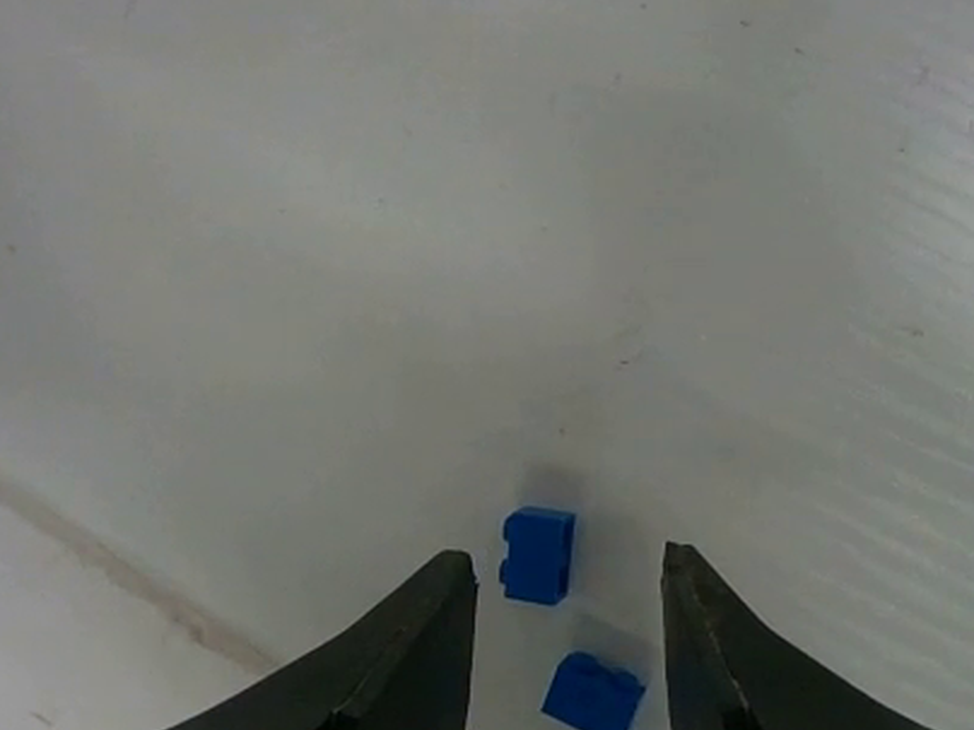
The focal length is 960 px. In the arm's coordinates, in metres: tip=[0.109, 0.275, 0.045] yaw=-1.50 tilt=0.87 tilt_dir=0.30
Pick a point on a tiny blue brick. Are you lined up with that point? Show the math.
Tiny blue brick: at (591, 697)
Where the gripper would land if lowered vertically: (607, 547)
Error right in the picture ≈ -0.002 m
Error up in the picture ≈ -0.027 m
Picture right, in the arm's axes = (cos(yaw), sin(yaw)) = (cos(-1.50), sin(-1.50)) = (0.071, -0.997)
Picture up, in the arm's axes = (-sin(yaw), cos(yaw)) = (0.997, 0.071)
Move = error right × picture right + error up × picture up = -0.002 × (0.071, -0.997) + (-0.027) × (0.997, 0.071) = (-0.027, 0.000) m
Goal = tip + move = (0.109, 0.275) + (-0.027, 0.000) = (0.082, 0.275) m
Distance to move = √((-0.027)² + 0.000²) = 0.027 m
Lined up (within 0.02 m)? 0.027 ≥ 0.02, so no
